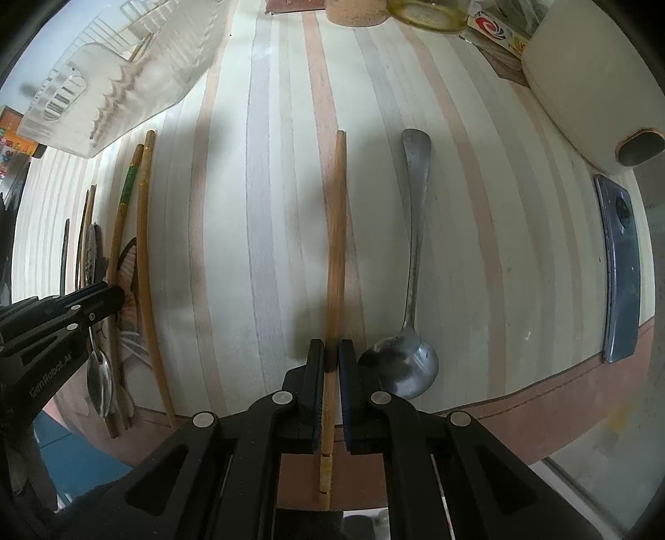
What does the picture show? A black gripper reaches over a striped tablecloth with wooden chopsticks, metal spoons and a clear plastic basket on it.
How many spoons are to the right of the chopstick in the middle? Just one.
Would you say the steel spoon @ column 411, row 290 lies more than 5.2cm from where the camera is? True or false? true
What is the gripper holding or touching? Its jaws are closed around a wooden chopstick.
